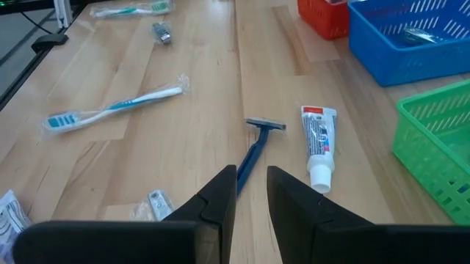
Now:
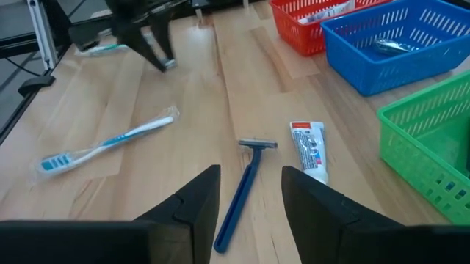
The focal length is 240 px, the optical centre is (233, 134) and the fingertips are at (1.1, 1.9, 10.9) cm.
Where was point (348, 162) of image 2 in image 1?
[357, 153]
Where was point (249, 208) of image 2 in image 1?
[250, 187]
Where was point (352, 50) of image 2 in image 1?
[378, 35]
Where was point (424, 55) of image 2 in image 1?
[452, 48]
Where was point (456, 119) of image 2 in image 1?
out of view
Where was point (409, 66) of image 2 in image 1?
[435, 59]
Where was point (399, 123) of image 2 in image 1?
[419, 118]
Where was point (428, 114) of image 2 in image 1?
[451, 113]
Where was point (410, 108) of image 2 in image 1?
[434, 103]
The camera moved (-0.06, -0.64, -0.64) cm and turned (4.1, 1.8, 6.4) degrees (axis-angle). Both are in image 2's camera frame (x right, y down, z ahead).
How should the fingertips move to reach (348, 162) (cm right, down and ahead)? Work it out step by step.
Same point in image 1: (357, 153)
Lens distortion: small
Without the rotation = (357, 153) rotated by (-4.1, -1.8, -6.4) degrees = (351, 156)
Shift in y = 156 - 162 = -6 px, too small to triangulate
Depth ≈ 23.5 cm
Right of the camera ≈ 11.4 cm
Down from the camera ≈ 2.8 cm
From the fingertips = (right, down, depth) - fingertips = (11.4, 2.8, 23.5) - (1.1, 1.9, 10.9) = (10.3, 0.9, 12.6) cm
Would the fingertips close on that exact spot? no
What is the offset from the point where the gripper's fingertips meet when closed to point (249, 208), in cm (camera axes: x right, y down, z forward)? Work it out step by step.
Same point in image 1: (250, 187)
Lens distortion: small
Without the rotation = (250, 187) rotated by (-4.1, -1.8, -6.4) degrees = (250, 203)
Shift in y = 203 - 208 = -5 px, too small to triangulate
Depth ≈ 21.9 cm
Right of the camera = (x - centre x) * depth / focal length = (249 - 233) * 21.9 / 240 = 1.5 cm
Down from the camera = (y - centre y) * depth / focal length = (208 - 134) * 21.9 / 240 = 6.8 cm
From the fingertips = (right, down, depth) - fingertips = (1.5, 6.8, 21.9) - (1.1, 1.9, 10.9) = (0.4, 4.9, 11.0) cm
Would the fingertips close on that exact spot? no
